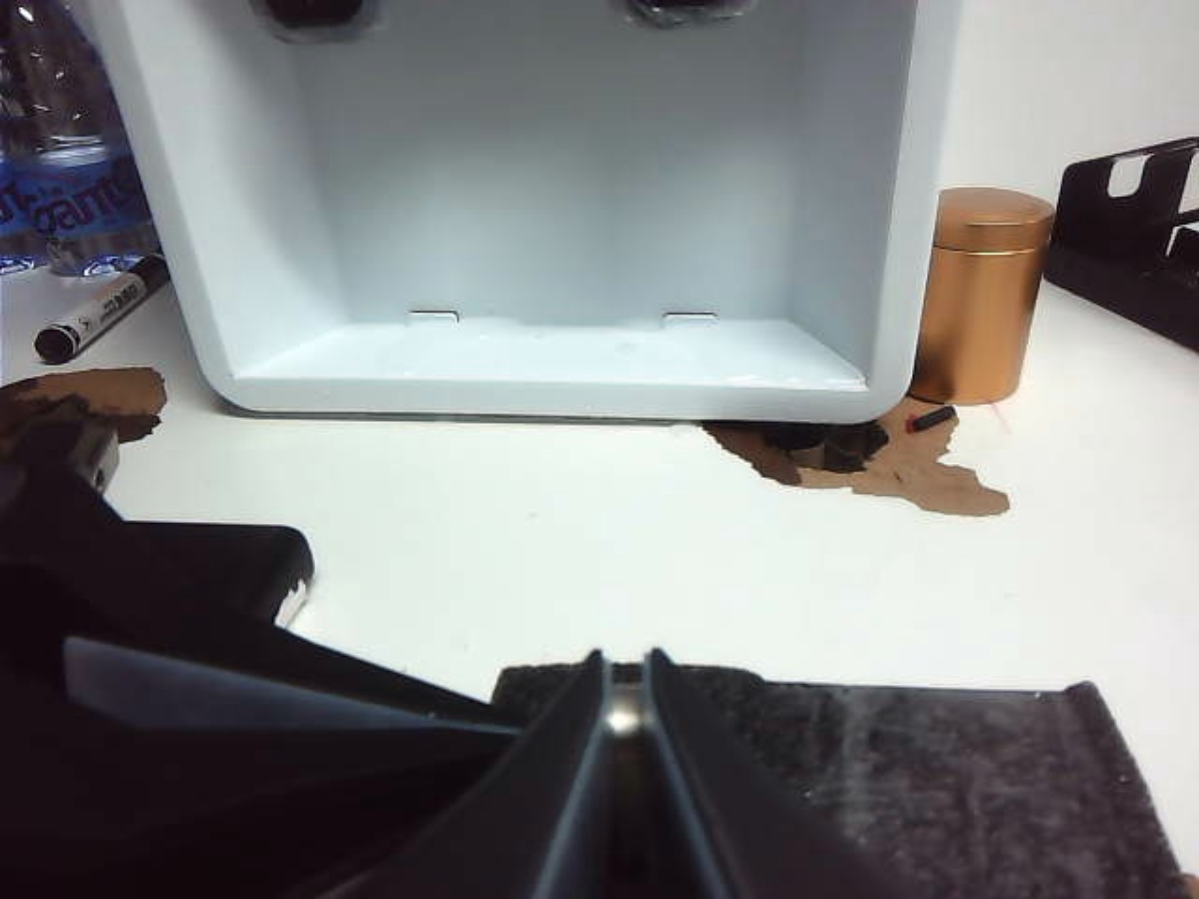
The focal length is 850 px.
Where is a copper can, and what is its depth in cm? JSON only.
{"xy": [978, 289], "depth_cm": 27.7}
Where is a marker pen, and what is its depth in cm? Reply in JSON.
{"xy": [103, 309], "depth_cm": 41.7}
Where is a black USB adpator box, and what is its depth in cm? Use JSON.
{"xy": [197, 559], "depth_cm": 21.7}
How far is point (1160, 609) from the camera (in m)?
0.21
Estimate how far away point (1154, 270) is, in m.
0.34
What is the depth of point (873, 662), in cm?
20.3
